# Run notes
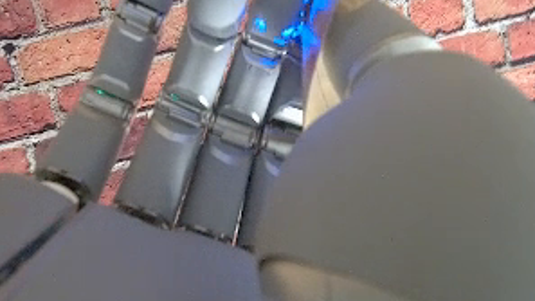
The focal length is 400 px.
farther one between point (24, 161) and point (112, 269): Point (24, 161)
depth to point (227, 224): 118 mm
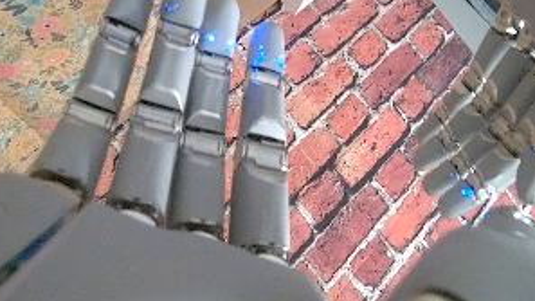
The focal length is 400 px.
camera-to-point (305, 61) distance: 786 mm
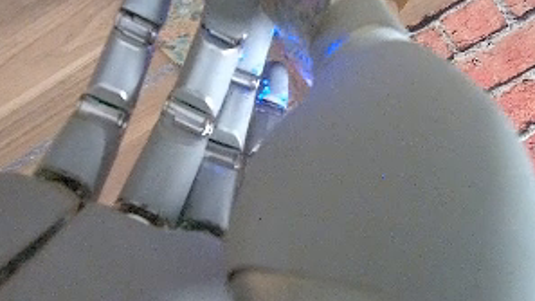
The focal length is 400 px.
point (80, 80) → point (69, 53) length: 37 mm
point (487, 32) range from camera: 635 mm
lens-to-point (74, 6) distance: 256 mm
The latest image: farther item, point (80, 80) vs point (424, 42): Point (424, 42)
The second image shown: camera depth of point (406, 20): 895 mm
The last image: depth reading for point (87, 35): 285 mm
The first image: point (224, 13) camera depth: 117 mm
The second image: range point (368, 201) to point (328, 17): 354 mm
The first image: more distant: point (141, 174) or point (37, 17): Point (37, 17)
